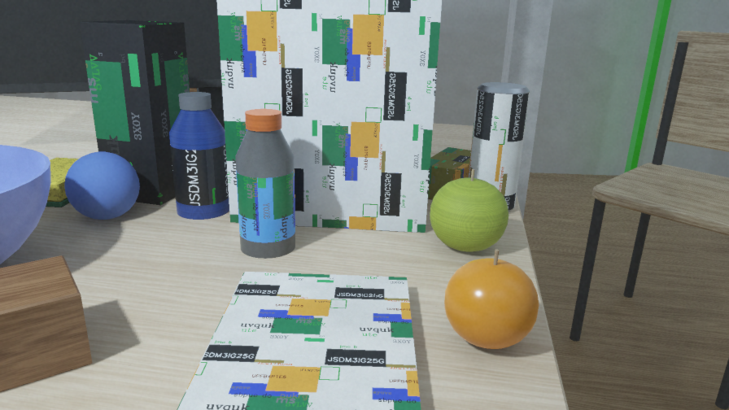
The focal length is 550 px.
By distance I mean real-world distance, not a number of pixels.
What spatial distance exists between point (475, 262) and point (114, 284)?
27.6cm

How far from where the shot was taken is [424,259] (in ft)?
1.59

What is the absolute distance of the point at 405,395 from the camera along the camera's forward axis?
297 millimetres

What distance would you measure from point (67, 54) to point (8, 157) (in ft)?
0.80

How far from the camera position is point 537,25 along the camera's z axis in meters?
1.48

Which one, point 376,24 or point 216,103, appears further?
point 216,103

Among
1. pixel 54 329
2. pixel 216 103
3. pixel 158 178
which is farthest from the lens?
pixel 216 103

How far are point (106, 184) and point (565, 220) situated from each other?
7.527 ft

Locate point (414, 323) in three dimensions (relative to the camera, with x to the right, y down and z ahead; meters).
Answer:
(0.035, 0.083, 0.388)

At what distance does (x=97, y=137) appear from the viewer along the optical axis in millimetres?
583

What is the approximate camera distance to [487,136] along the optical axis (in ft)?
1.85

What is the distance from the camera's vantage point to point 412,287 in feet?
1.43

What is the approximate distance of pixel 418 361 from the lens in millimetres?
347

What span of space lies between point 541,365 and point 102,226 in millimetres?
417

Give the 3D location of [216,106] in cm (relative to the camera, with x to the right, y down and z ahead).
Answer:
(-20.9, -14.0, 78.3)

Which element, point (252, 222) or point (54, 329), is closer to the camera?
point (54, 329)

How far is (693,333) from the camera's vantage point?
1.65 m
